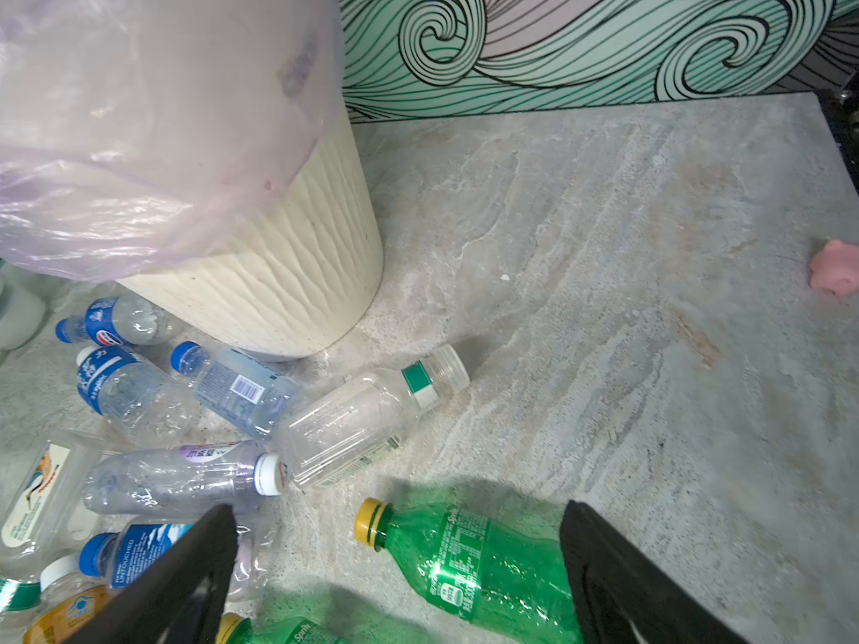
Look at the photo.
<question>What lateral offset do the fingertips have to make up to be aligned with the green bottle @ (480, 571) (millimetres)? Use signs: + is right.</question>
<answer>54</answer>
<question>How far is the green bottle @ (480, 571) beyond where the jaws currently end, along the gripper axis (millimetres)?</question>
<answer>74</answer>
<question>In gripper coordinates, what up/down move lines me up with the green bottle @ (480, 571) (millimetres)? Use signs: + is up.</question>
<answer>-148</answer>
